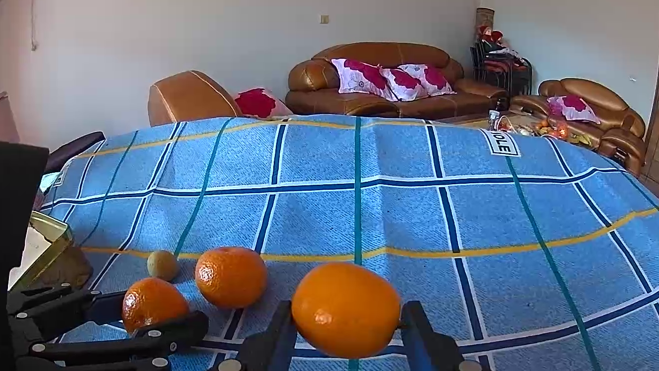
How wide is the small mandarin at <344, 308> from the gripper's point of view, in centimeters?
Answer:
3.8 centimeters
How far is the blue checked cloth at <524, 247> to the small mandarin at <344, 308>, in centimeters?
Answer:
18.1 centimeters
which is deeper the blue checked cloth or the small mandarin at <344, 308>
Answer:
the blue checked cloth
